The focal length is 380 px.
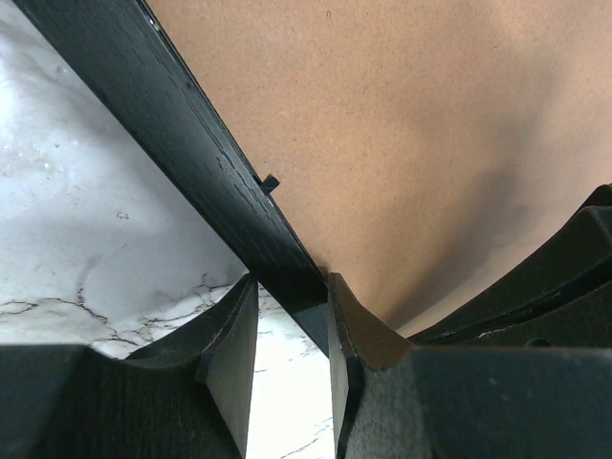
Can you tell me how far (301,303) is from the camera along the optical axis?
14.7 cm

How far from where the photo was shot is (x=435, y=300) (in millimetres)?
215

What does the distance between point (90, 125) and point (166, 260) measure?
51 mm

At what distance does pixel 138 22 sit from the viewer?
7.9 cm

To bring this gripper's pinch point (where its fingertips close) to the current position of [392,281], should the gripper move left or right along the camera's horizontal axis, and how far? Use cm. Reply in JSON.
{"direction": "right", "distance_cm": 4.7}

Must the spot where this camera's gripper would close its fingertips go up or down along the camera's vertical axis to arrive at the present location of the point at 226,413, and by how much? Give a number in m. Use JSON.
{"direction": "down", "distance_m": 0.020}

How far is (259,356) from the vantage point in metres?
0.185

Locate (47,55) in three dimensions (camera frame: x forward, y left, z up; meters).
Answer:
(0.089, 0.063, 0.043)

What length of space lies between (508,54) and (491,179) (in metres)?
0.058

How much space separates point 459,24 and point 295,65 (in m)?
0.066

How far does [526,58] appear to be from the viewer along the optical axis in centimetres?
15.6

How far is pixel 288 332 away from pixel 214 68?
131 millimetres

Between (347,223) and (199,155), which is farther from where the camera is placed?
(347,223)

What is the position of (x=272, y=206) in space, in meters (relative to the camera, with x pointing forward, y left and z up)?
(0.117, 0.012, 0.009)

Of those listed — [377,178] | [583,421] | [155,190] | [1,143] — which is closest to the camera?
[583,421]

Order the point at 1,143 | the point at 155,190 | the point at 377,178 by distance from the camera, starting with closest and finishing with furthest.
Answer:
the point at 1,143
the point at 155,190
the point at 377,178

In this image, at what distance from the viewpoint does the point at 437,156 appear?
155 mm

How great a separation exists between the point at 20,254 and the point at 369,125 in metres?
0.114

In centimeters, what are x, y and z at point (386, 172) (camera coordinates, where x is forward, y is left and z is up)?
(14.4, -3.0, 2.4)

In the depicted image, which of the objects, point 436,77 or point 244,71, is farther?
point 436,77

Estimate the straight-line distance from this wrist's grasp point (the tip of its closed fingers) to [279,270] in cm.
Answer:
1.8

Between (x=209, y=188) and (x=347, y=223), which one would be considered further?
(x=347, y=223)

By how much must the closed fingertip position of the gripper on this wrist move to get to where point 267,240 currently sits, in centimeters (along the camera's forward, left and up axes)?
(-2.6, 0.7, 1.7)

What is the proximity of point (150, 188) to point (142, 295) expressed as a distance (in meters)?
0.041

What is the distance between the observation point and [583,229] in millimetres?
133

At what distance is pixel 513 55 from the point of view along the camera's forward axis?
0.150 metres

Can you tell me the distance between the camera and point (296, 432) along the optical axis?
0.796 feet
